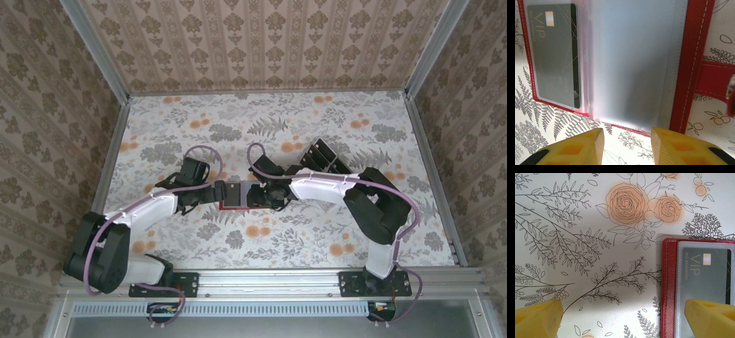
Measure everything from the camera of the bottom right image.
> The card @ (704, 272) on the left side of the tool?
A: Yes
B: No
B: No
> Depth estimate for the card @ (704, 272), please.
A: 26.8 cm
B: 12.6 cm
B: 12.6 cm
